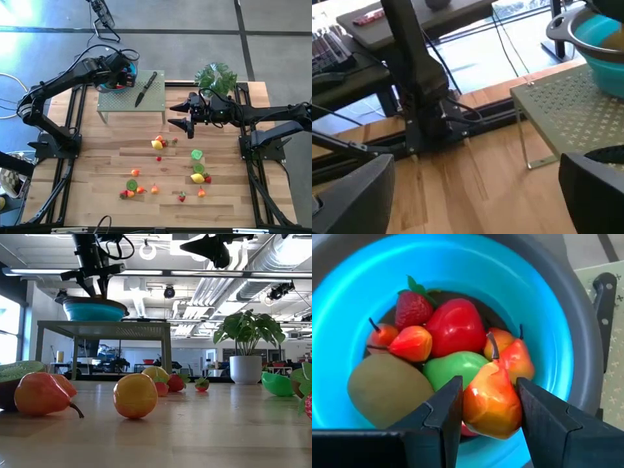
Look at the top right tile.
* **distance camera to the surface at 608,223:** 3.2 in
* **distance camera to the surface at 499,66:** 113.0 in
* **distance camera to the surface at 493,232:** 18.0 in
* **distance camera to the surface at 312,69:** 39.0 in
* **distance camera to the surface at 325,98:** 33.4 in
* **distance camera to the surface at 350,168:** 25.3 in
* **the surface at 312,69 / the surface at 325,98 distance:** 8.1 in
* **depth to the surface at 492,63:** 116.9 in
